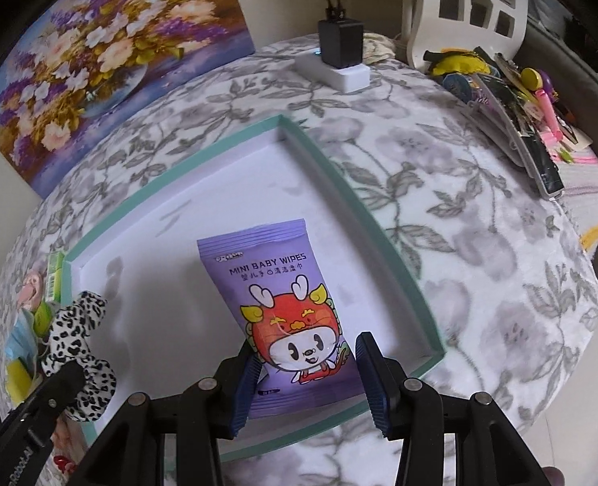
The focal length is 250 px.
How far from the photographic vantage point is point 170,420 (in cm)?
5.7

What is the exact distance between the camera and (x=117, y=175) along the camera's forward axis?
27.1cm

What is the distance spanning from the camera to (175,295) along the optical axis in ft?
0.572

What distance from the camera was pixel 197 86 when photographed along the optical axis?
34.6 cm

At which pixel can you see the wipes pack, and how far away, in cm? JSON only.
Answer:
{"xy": [280, 319], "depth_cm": 9.8}

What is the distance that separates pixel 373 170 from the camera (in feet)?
0.662

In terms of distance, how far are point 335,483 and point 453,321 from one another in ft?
0.447

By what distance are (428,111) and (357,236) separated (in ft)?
0.671

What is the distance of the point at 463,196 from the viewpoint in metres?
0.180

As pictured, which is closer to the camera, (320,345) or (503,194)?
(320,345)

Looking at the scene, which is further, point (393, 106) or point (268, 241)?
point (393, 106)

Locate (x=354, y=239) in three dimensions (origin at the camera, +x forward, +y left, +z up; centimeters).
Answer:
(17.0, -3.9, 0.3)

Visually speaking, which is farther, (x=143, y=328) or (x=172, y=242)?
(x=172, y=242)

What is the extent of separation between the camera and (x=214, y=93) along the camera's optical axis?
0.313m

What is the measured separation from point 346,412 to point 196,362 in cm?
10.8

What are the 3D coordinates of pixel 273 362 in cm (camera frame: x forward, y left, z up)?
(8.9, 1.0, -4.7)

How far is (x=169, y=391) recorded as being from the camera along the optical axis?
14.1cm

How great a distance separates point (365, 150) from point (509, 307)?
0.184 m
